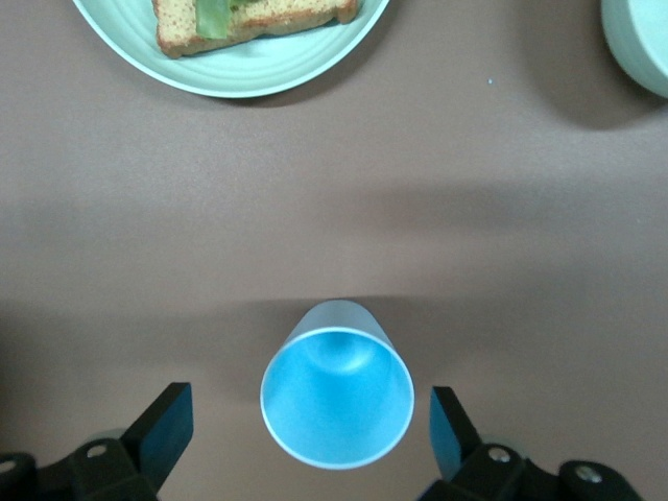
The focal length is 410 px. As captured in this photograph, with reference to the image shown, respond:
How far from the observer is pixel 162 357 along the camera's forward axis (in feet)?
0.945

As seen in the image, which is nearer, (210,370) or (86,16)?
(86,16)

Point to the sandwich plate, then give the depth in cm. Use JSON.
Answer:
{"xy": [240, 71], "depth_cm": 24.6}

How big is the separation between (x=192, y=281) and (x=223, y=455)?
13.6cm

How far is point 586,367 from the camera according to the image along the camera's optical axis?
286 mm

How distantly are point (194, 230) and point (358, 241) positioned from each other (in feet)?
0.362

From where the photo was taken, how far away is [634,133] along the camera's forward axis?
256 millimetres

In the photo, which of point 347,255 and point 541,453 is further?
point 541,453

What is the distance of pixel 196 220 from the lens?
270 mm

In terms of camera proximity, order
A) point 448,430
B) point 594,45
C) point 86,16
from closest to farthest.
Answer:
point 448,430 → point 86,16 → point 594,45

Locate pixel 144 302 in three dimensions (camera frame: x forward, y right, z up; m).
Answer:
(0.281, -0.134, -0.033)

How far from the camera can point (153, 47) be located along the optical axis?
0.241m

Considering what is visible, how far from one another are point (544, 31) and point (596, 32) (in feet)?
0.104

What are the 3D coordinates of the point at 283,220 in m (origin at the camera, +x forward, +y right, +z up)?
(0.269, -0.036, 0.023)

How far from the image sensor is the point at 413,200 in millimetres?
266

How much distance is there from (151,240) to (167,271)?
0.024 m

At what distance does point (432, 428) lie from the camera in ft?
0.485

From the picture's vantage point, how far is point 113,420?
0.976 ft
